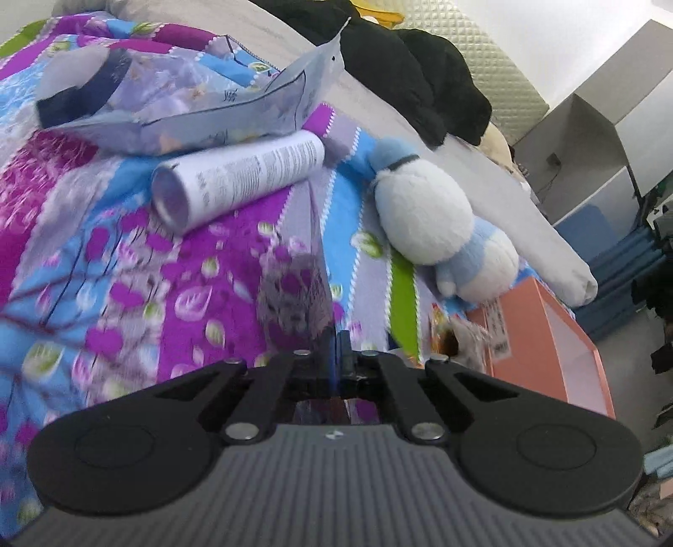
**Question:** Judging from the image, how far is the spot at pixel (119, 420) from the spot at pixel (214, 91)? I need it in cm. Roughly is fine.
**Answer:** 30 cm

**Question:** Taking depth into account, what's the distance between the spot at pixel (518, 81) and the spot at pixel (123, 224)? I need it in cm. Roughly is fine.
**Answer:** 211 cm

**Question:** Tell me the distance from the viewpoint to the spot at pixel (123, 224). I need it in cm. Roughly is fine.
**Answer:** 20 cm

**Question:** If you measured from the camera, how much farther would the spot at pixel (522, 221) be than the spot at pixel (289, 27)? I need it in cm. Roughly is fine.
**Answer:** 29 cm

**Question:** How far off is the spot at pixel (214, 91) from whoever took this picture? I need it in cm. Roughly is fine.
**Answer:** 26 cm

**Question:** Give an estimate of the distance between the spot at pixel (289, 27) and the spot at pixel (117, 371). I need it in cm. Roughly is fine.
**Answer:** 60 cm

